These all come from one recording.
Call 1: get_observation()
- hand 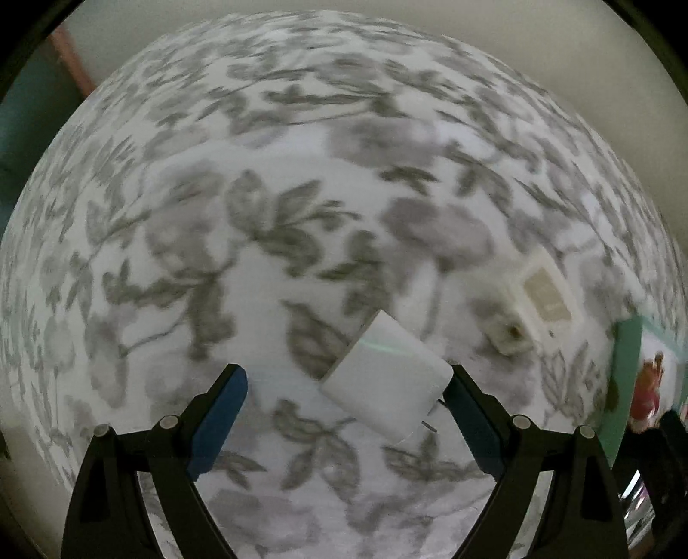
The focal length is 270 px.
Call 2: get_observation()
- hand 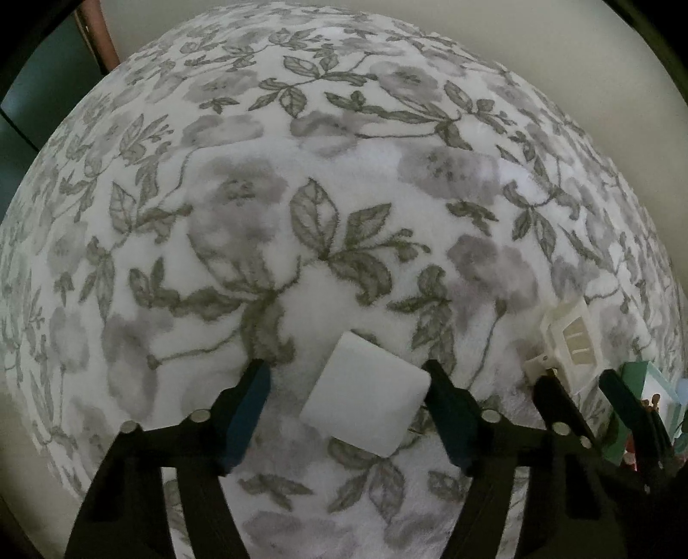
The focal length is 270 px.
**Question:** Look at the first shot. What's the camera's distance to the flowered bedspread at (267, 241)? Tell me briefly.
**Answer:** Estimated at 134 mm.

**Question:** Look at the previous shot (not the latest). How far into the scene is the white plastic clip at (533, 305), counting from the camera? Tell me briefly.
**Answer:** 118 mm.

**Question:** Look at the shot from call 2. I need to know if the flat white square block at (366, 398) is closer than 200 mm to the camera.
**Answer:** yep

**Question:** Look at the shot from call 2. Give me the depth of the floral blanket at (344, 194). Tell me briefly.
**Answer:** About 139 mm from the camera.

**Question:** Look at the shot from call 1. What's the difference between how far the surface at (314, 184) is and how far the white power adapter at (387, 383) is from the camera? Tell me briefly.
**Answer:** 41 mm more distance.

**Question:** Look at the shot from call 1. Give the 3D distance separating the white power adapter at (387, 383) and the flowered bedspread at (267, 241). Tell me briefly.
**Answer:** About 92 mm.

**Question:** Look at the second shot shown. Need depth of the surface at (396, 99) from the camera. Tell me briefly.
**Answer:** 163 mm or so.

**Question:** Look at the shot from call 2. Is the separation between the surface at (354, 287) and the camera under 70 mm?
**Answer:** nope

